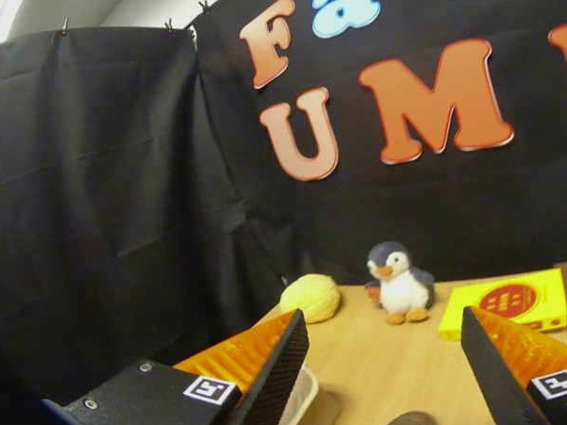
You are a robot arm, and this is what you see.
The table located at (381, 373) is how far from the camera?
That's 51.5 cm.

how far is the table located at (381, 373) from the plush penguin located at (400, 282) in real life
Around 24.9 cm, point to point.

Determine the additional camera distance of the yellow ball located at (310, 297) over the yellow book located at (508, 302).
It's 33.0 cm deeper.

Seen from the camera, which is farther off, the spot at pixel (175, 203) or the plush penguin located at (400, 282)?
The spot at pixel (175, 203) is further.

